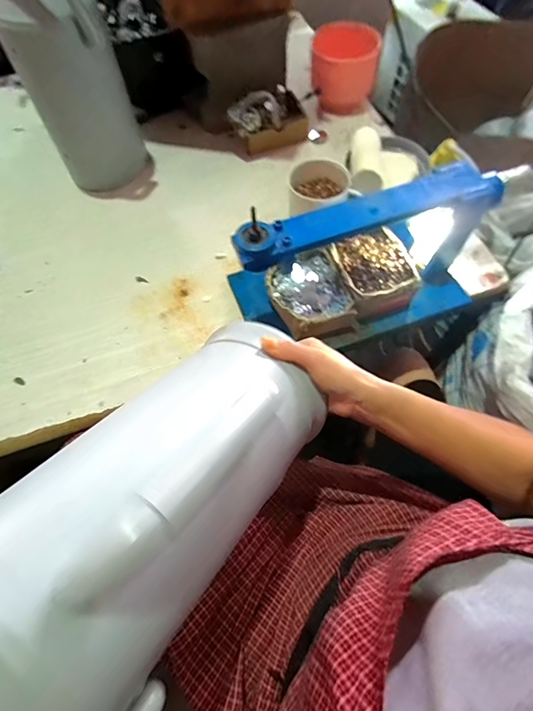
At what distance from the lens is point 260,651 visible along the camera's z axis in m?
0.464

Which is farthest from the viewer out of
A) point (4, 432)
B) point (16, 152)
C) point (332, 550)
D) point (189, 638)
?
point (16, 152)

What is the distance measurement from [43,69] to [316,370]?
25.32 inches

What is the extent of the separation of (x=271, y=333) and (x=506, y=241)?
2.412ft

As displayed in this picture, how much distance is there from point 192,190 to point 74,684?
0.794 metres

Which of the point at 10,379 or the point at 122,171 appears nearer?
the point at 10,379

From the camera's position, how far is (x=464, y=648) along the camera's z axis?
0.734 feet

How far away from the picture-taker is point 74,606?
0.669ft

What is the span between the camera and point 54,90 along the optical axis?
641 mm

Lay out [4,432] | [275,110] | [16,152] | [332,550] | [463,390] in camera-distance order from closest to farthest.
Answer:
[332,550], [4,432], [463,390], [275,110], [16,152]

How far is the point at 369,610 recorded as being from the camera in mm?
317

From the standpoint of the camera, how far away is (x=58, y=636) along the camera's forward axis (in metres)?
0.196

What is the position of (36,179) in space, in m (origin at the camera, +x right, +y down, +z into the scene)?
(-0.490, -0.375, 0.835)

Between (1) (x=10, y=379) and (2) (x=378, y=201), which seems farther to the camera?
(1) (x=10, y=379)

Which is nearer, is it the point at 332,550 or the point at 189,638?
the point at 189,638

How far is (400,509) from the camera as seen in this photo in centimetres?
52.9

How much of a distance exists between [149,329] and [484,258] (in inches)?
23.43

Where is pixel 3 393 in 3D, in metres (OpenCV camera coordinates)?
(-0.414, 0.060, 0.618)

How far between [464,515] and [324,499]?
0.273 meters

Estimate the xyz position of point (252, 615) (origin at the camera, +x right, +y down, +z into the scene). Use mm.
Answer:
(-17, 316, 479)

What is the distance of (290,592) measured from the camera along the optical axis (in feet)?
1.586

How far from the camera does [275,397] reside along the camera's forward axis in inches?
14.72

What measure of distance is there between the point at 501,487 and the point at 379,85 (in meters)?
1.993
